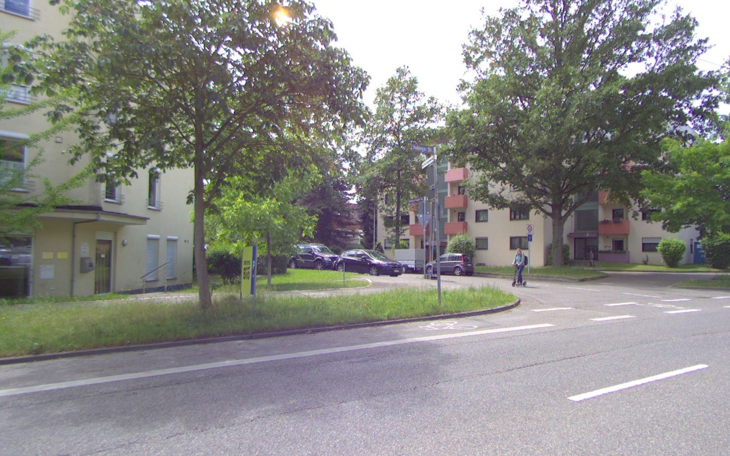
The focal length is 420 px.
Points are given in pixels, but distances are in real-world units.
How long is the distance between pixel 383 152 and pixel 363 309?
2590 cm

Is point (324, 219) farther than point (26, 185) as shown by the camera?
Yes

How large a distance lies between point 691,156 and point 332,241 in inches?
1475

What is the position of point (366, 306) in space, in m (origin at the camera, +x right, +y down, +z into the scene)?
(0.03, 1.75, 9.79)

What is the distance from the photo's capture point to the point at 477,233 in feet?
143

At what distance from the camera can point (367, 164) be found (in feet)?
120

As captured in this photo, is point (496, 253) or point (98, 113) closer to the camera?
point (98, 113)

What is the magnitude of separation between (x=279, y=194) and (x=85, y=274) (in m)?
7.95

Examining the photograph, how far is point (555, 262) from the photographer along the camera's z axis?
31220mm

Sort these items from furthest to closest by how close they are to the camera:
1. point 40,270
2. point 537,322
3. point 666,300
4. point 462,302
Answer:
point 40,270 → point 666,300 → point 462,302 → point 537,322

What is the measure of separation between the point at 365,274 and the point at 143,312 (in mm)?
12111

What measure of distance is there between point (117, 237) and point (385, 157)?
2094cm

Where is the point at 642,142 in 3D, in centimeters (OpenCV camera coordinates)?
(1556, -461, 2453)

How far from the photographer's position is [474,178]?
36536 mm

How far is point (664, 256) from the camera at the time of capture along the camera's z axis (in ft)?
115

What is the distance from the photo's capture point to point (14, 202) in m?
13.0

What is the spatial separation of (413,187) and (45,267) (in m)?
25.9

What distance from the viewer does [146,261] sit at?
64.3 ft

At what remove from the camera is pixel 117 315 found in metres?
7.46

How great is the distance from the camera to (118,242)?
17.5 meters

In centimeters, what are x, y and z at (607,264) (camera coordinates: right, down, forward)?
(1947, 284, 3475)

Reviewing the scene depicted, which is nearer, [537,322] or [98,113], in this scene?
[98,113]

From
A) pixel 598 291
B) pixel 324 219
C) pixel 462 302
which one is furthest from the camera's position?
pixel 324 219
